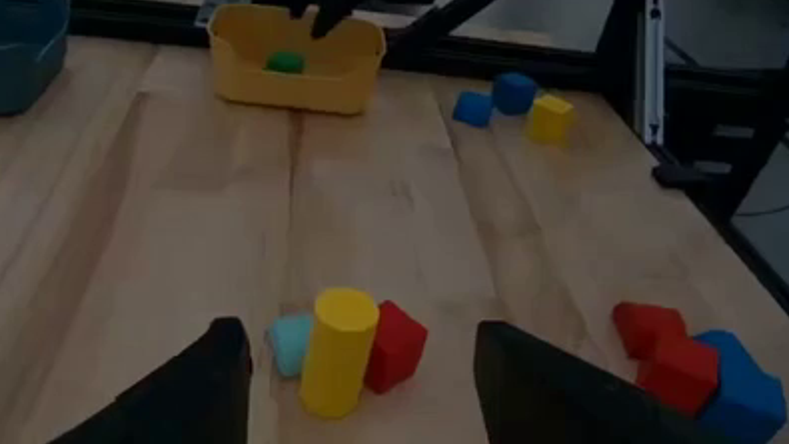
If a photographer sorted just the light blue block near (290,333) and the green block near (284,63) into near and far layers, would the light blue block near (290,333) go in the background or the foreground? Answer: the foreground
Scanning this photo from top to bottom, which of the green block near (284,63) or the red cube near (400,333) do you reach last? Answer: the red cube
